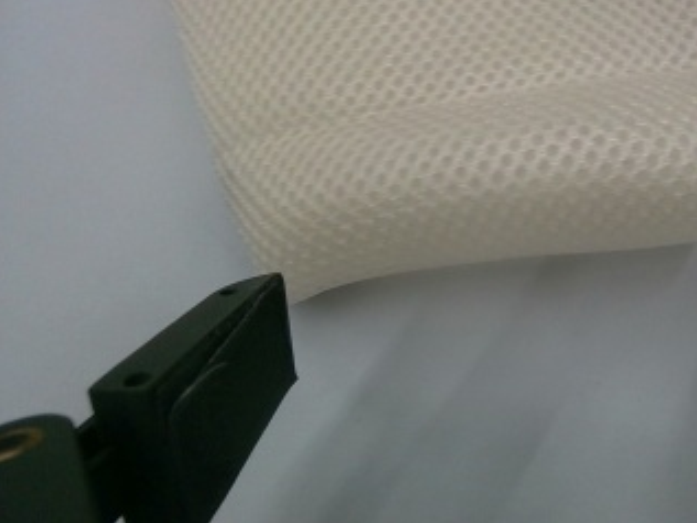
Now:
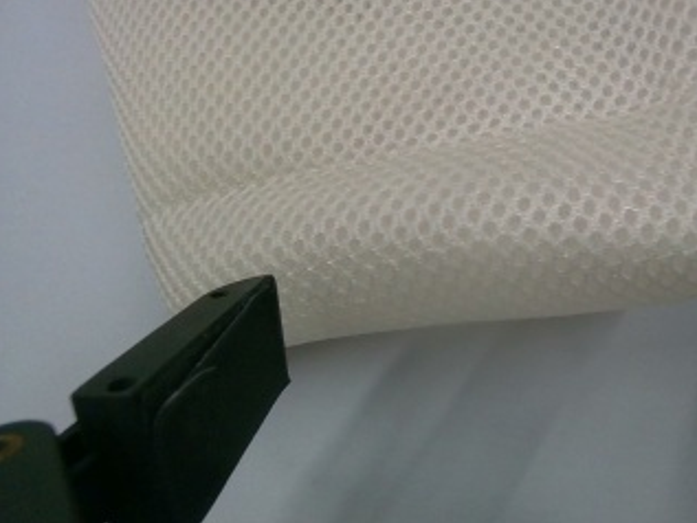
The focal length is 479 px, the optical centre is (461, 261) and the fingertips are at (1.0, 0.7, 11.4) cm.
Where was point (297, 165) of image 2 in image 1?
[351, 110]
